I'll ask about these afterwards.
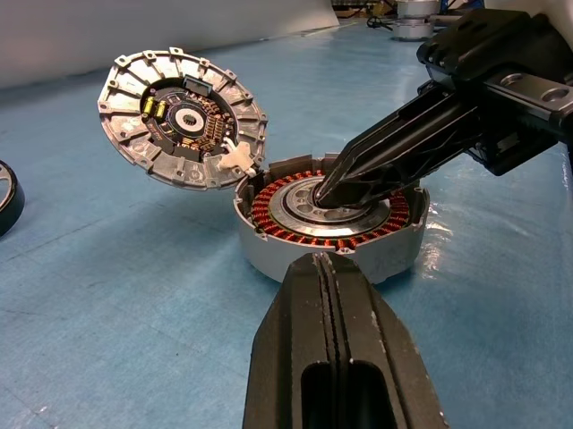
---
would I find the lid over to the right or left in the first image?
left

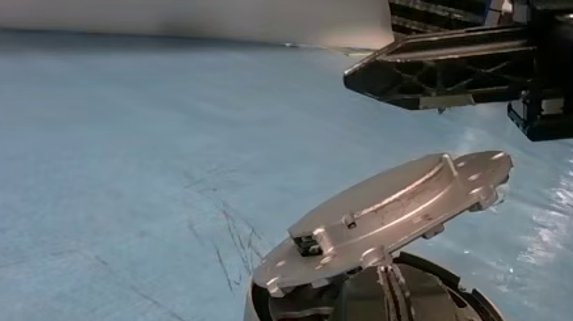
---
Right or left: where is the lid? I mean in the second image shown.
right

